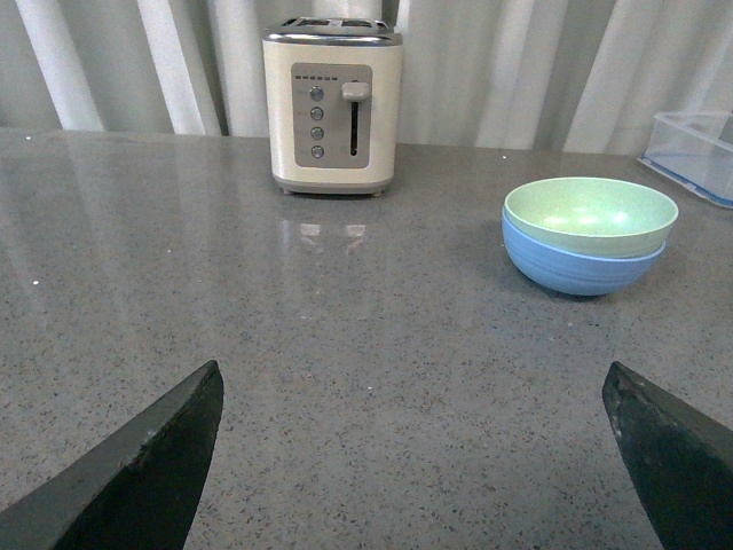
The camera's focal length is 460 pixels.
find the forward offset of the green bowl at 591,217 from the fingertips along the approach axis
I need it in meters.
That'd be 0.351 m.
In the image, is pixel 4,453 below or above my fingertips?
Pixel 4,453 appears below the fingertips in the image.
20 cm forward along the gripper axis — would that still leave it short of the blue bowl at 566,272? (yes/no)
Yes
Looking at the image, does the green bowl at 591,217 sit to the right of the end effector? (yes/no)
Yes
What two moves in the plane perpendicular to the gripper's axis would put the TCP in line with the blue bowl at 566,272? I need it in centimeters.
To center the blue bowl at 566,272 on the tool axis, the gripper moves 15.7 cm to the right and 11.2 cm down.
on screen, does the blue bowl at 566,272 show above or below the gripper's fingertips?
In the picture, the blue bowl at 566,272 is above the gripper's fingertips.
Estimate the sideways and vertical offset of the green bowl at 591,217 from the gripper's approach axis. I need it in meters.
It's 0.219 m to the right and 0.103 m down.
